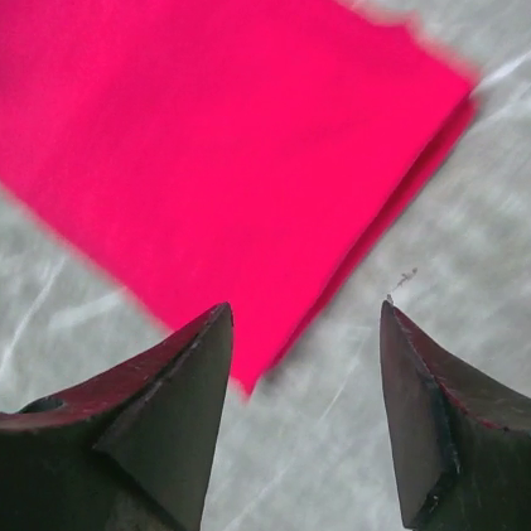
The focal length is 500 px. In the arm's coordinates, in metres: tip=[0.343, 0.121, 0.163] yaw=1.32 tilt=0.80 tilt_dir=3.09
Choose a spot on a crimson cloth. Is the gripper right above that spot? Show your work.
Crimson cloth: at (220, 131)
Where the gripper would land: (366, 261)
Error right in the picture ≈ -0.084 m
Error up in the picture ≈ 0.077 m
Picture right, in the arm's axes = (cos(yaw), sin(yaw)) = (cos(1.32), sin(1.32)) = (0.248, 0.969)
Picture up, in the arm's axes = (-sin(yaw), cos(yaw)) = (-0.969, 0.248)
Move = error right * picture right + error up * picture up = -0.084 * (0.248, 0.969) + 0.077 * (-0.969, 0.248) = (-0.095, -0.062) m
Target = tip + move = (0.343, 0.121) + (-0.095, -0.062) = (0.248, 0.059) m
Length of the move = sqrt((-0.095)^2 + (-0.062)^2) = 0.113 m
Lined up (within 0.02 m)? 0.113 >= 0.02, so no
